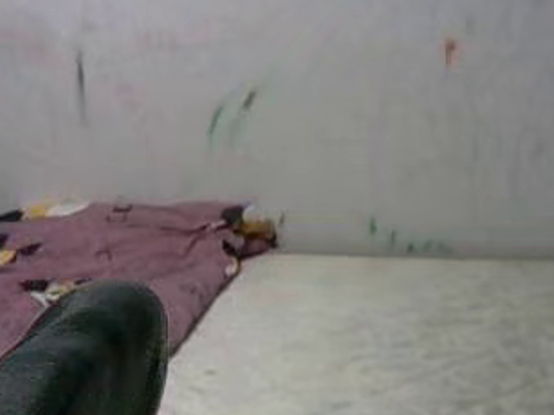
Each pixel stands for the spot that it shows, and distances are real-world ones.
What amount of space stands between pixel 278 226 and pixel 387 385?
598 millimetres

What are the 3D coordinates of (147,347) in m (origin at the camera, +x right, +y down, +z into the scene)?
(-0.017, 0.018, 0.096)

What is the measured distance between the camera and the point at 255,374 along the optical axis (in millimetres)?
991

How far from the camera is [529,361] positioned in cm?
96.4

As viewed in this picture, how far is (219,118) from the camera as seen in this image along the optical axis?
1463 mm

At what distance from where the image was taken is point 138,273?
131.5cm

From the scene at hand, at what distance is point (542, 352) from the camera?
0.983 metres

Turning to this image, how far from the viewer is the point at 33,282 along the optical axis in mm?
1295

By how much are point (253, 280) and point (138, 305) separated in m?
1.247

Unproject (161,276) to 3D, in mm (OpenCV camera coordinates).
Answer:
(-201, 123, 1308)

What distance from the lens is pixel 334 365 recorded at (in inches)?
39.22

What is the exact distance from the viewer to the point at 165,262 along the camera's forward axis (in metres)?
1.356

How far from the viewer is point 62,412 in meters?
0.070

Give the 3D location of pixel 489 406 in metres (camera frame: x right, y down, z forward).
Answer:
(0.260, 0.244, 0.861)
